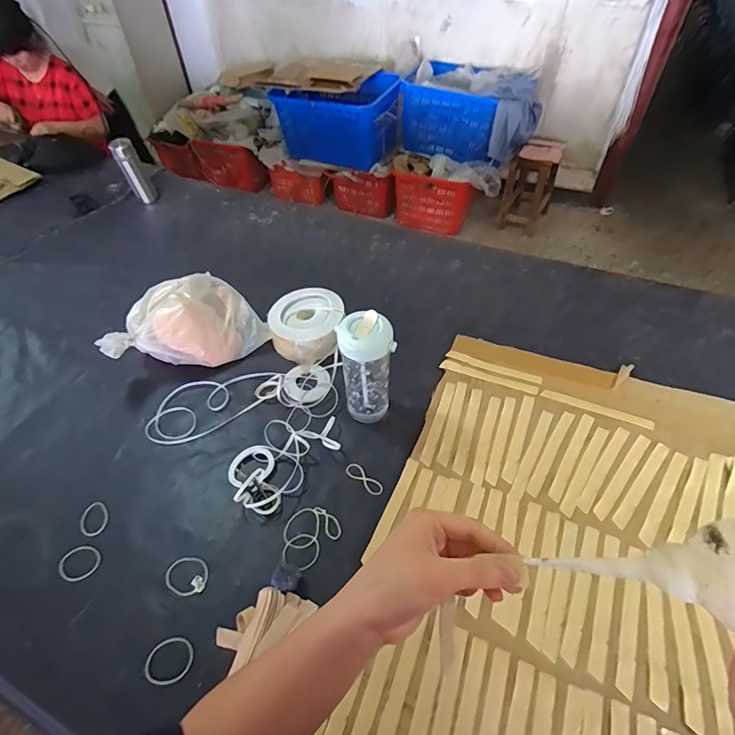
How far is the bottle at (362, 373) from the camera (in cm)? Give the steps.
Edges: (359, 311), (376, 422)
Actual size ≈ 19.4 cm
Size in pixels = √((376 − 359)² + (422 − 311)²) = 112 px
Focal length ≈ 430 px
Depth = focal length × actual size ÷ size in pixels = 430 × 19.4 ÷ 112 = 74.5 cm
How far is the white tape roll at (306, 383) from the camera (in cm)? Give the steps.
Edges: (281, 386), (332, 386)
Actual size ≈ 10.2 cm
Size in pixels = 332 − 281 = 51 px
Depth = focal length × actual size ÷ size in pixels = 430 × 10.2 ÷ 51 = 86.0 cm
